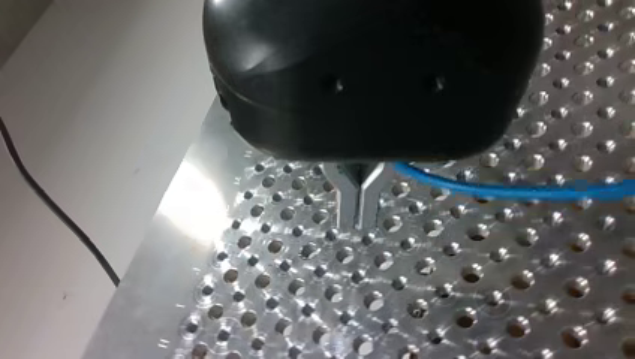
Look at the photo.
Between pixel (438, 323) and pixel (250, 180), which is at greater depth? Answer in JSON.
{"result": "pixel (250, 180)"}

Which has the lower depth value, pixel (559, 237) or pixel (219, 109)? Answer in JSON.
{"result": "pixel (559, 237)"}

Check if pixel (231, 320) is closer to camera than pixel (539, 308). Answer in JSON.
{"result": false}

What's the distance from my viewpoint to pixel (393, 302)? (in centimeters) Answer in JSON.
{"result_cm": 20.6}

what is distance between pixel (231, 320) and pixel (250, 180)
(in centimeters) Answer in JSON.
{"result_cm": 8.7}

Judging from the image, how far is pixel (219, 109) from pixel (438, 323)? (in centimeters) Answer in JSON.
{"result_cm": 20.9}

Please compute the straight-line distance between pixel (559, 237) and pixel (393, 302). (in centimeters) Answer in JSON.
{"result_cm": 7.8}

